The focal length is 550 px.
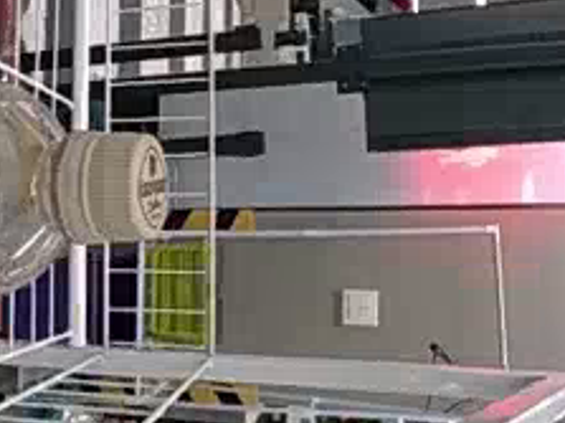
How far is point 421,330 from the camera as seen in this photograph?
1.921 meters

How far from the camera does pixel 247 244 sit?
2012 mm

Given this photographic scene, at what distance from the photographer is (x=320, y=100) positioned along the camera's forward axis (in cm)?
204.1

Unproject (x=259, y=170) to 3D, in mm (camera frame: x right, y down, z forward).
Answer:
(-92, -149, 2040)

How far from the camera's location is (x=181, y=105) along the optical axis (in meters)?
2.117

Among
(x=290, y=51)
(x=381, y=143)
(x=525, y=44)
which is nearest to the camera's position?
(x=525, y=44)

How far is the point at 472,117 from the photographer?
1.310 m

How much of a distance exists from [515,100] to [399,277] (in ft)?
2.667

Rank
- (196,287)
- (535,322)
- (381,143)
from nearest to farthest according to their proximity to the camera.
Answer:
(381,143) → (196,287) → (535,322)

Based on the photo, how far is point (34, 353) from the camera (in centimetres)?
35.7

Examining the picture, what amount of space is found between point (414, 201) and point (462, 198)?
5.87 inches

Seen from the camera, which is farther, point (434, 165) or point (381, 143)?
point (434, 165)

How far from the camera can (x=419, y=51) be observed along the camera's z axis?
4.201 ft

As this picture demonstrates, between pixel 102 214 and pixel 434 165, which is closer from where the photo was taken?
pixel 102 214

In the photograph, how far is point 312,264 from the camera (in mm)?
1987

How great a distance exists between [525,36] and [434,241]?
841 millimetres

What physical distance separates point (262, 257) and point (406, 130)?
842 mm

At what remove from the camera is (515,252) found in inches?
75.38

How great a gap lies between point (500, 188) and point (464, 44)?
763mm

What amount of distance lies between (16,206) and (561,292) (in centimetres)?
200.5

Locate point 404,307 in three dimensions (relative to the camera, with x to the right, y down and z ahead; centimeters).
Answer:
(39.4, 32.2, 193.6)

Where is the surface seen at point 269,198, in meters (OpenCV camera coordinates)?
(-0.055, -0.046, 2.027)

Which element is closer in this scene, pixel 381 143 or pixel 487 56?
pixel 487 56
